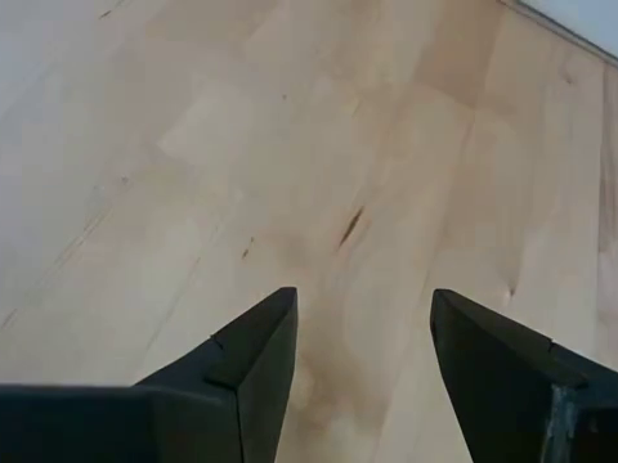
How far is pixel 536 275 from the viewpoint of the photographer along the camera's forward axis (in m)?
0.219

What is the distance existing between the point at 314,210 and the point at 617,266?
7.20 inches

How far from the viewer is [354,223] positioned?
0.671 ft

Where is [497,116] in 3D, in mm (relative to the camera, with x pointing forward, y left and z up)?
(269, -123, 75)

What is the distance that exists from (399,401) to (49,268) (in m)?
0.149

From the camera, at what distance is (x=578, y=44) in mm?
335

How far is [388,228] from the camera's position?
8.19 inches

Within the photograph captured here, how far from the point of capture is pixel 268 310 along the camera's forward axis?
0.290 ft

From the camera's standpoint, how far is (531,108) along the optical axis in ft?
0.926

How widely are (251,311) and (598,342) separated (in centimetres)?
20.7

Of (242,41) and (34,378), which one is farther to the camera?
(242,41)

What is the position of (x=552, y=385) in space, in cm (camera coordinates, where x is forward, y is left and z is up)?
(5.7, -3.4, -2.2)

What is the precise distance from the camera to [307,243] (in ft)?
0.633

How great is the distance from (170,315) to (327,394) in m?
0.070

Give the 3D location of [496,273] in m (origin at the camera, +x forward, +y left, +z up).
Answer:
(0.213, -0.097, -0.022)

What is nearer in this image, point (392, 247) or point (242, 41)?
point (392, 247)

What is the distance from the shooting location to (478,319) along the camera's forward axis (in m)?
0.081

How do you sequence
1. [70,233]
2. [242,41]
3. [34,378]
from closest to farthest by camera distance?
[34,378] → [70,233] → [242,41]

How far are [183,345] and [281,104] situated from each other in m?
0.134

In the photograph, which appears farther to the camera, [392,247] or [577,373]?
[392,247]

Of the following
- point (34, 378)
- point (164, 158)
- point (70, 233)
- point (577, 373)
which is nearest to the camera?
point (577, 373)

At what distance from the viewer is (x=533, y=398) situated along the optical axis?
6.1cm

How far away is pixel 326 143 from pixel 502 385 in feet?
0.560
